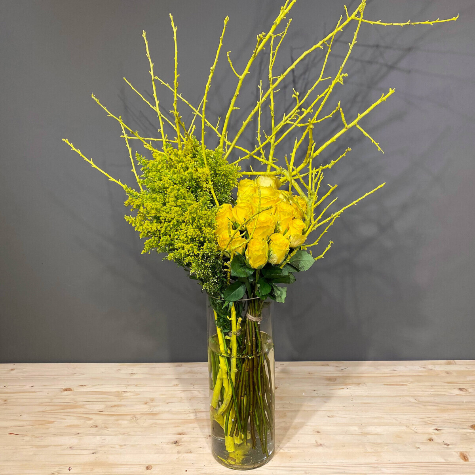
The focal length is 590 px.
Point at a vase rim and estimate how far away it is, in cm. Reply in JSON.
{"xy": [237, 301], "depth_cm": 134.7}
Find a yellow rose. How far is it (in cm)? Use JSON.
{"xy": [278, 248], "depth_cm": 125.2}
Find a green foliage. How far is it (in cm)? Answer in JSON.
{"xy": [183, 207], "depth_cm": 126.6}
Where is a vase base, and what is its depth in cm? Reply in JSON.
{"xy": [242, 454], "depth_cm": 141.6}
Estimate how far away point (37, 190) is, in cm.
189.0
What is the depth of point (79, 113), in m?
1.844
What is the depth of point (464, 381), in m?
1.788
